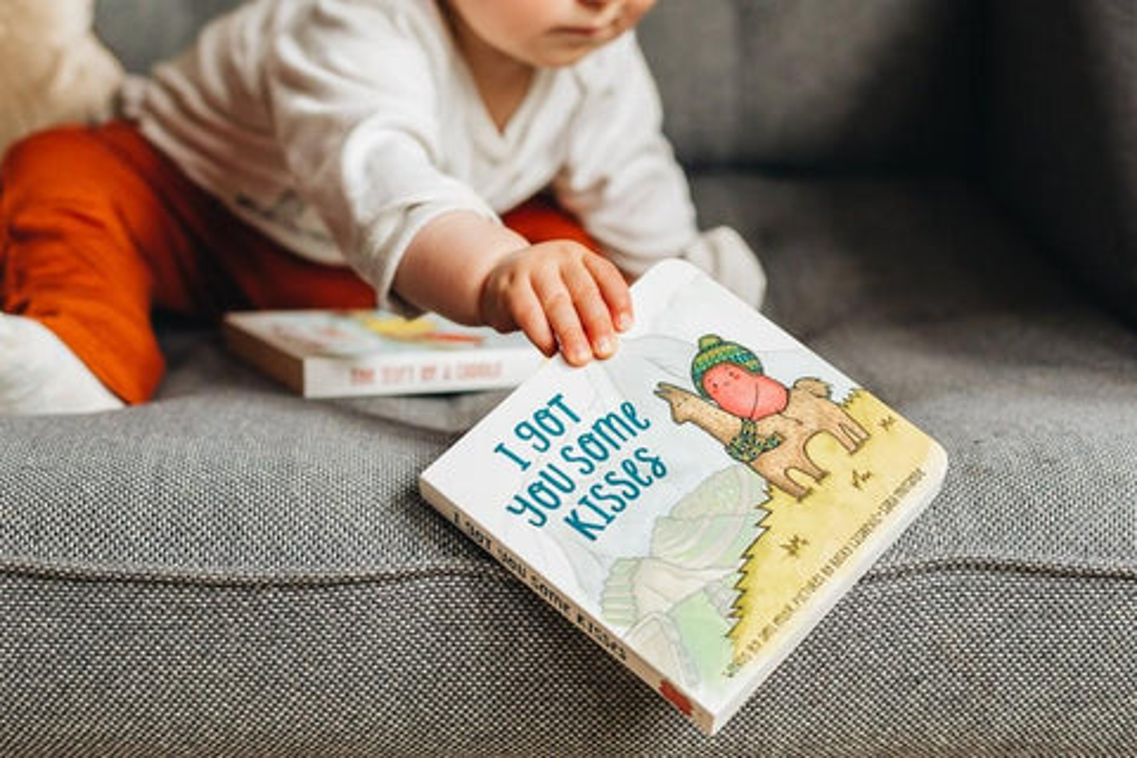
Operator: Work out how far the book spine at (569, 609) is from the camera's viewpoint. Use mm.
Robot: 877 mm
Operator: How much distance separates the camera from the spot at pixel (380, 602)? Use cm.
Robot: 90 cm
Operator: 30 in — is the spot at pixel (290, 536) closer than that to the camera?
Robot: no
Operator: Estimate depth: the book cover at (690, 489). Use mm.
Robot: 907 mm
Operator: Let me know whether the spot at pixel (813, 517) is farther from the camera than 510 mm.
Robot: yes
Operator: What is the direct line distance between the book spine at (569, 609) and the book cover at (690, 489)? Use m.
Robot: 0.08 m
